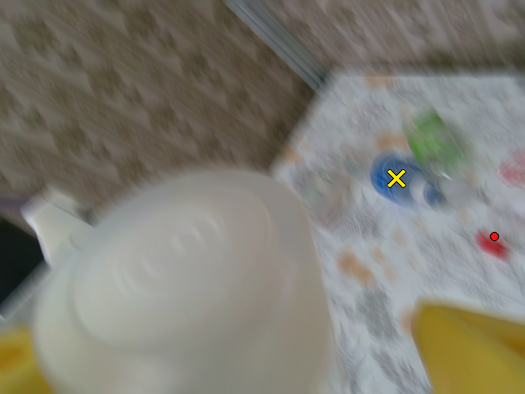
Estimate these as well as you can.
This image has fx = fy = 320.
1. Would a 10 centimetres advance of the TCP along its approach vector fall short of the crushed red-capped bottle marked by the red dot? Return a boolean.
true
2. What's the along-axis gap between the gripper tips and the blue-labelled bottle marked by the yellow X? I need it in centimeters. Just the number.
36.9
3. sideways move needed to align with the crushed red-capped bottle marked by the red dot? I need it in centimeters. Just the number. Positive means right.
27.8
